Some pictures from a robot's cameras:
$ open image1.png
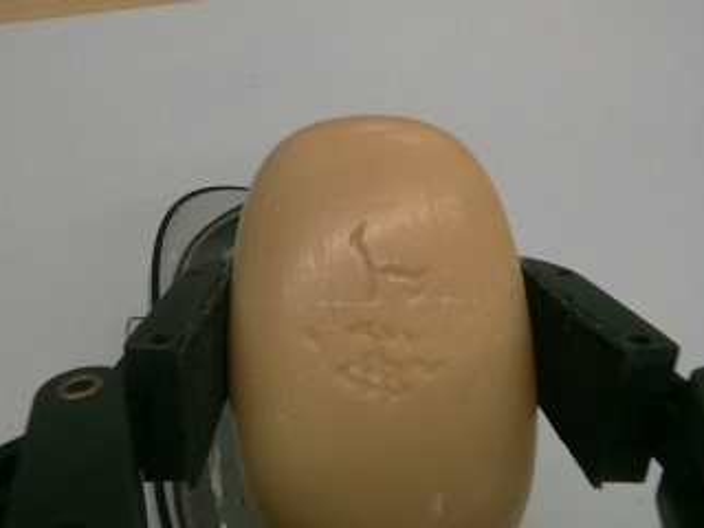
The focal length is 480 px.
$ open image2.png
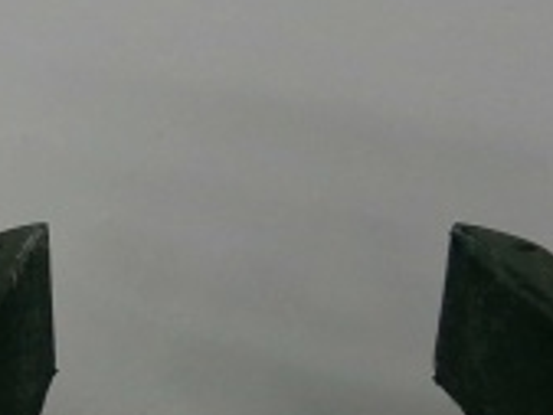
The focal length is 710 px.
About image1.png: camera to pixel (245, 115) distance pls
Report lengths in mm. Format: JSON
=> {"answer_mm": 246}
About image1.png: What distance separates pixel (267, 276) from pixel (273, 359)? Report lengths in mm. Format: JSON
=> {"answer_mm": 14}
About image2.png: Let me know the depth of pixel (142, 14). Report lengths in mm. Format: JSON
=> {"answer_mm": 185}
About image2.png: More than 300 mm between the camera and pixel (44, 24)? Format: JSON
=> {"answer": false}
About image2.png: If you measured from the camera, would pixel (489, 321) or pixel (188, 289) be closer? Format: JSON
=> {"answer": "pixel (489, 321)"}
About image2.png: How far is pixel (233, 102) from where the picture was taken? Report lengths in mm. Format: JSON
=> {"answer_mm": 168}
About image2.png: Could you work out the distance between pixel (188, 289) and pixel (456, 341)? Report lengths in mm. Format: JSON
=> {"answer_mm": 56}
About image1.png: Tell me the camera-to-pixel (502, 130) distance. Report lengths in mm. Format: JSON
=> {"answer_mm": 258}
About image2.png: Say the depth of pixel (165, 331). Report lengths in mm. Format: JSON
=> {"answer_mm": 132}
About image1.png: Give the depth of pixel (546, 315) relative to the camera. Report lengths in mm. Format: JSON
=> {"answer_mm": 85}
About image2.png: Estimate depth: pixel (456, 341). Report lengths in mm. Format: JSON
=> {"answer_mm": 100}
